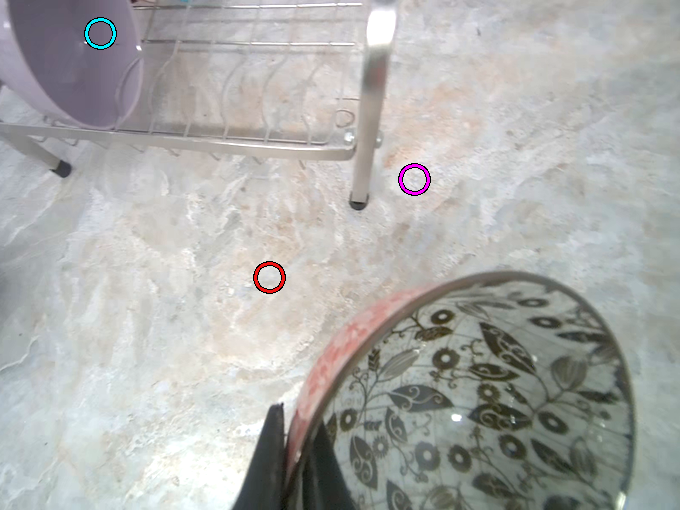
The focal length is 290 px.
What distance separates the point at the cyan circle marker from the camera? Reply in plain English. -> Roughly 8.2 inches.
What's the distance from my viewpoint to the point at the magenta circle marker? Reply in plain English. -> 10.2 inches, roughly.
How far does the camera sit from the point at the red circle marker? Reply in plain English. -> 9.3 inches.
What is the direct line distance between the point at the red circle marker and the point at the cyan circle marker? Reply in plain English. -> Roughly 9.3 inches.
